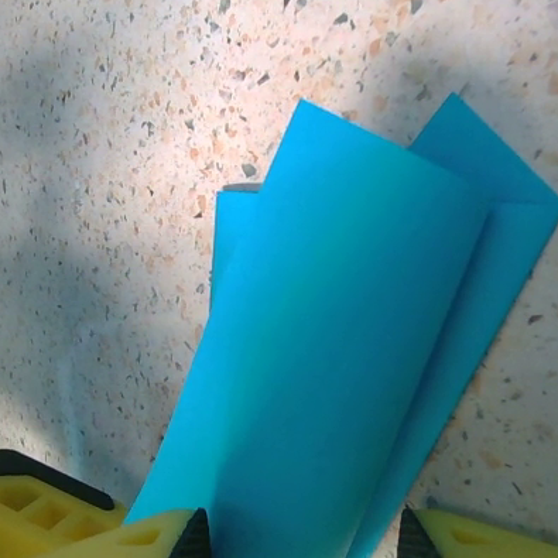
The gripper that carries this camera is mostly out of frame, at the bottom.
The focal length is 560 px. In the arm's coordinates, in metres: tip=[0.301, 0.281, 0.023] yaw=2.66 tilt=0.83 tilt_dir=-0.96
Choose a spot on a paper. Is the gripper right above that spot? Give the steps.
Paper: pixel (376, 262)
Going straight down, the gripper lands at: (304, 537)
Error right in the image: about 0.015 m
Error up in the image: about 0.046 m
Image right, in the arm's axes = (cos(yaw), sin(yaw)) = (cos(2.66), sin(2.66)) = (-0.886, 0.463)
Image up, in the arm's axes = (-sin(yaw), cos(yaw)) = (-0.463, -0.886)
Move = error right * image right + error up * image up = 0.015 * (-0.886, 0.463) + 0.046 * (-0.463, -0.886) = (-0.035, -0.034) m
New position = tip + move = (0.301, 0.281) + (-0.035, -0.034) = (0.266, 0.247) m
Distance to move = sqrt((-0.035)^2 + (-0.034)^2) = 0.049 m
Lined up (within 0.02 m)? 0.049 >= 0.02, so no
